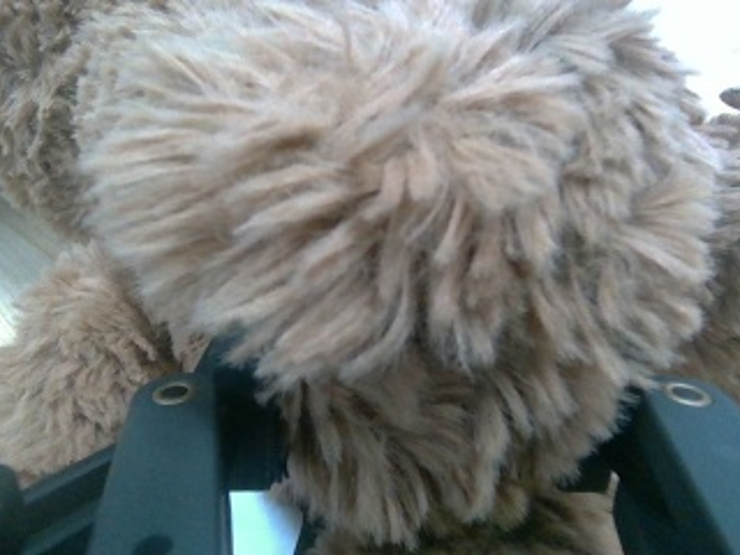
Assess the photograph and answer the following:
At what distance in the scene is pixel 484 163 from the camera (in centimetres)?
6.3

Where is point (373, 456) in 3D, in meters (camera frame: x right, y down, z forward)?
(0.000, 0.026, 0.072)

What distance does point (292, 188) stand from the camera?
0.213 feet

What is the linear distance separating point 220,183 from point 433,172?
28mm

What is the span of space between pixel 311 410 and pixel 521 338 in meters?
0.032

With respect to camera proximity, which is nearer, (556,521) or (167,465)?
(167,465)

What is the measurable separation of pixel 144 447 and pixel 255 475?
0.83 inches

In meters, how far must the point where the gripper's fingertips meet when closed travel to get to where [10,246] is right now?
0.184

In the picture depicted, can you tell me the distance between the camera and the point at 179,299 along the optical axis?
6.9cm

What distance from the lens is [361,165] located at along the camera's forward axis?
6.4 cm

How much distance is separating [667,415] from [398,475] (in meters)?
0.037

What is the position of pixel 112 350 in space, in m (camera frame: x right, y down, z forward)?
(-0.048, 0.014, 0.092)

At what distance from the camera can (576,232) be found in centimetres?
6.5

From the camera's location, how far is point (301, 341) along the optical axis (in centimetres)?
6.3

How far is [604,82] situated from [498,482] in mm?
59

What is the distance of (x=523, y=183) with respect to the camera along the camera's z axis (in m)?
0.062

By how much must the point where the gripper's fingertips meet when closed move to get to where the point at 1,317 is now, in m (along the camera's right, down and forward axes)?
(-0.138, 0.008, 0.063)

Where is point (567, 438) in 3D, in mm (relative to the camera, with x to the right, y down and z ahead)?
(27, 22, 70)

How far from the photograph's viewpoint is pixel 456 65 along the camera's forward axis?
6.8 centimetres

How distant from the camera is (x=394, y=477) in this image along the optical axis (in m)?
0.073

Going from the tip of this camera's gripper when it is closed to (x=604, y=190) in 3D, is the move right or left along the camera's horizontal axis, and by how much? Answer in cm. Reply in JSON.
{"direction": "right", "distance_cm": 2.5}

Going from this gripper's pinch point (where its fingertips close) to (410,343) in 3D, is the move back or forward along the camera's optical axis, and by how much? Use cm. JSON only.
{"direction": "back", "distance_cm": 4.7}

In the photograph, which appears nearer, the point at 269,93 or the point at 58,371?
the point at 269,93
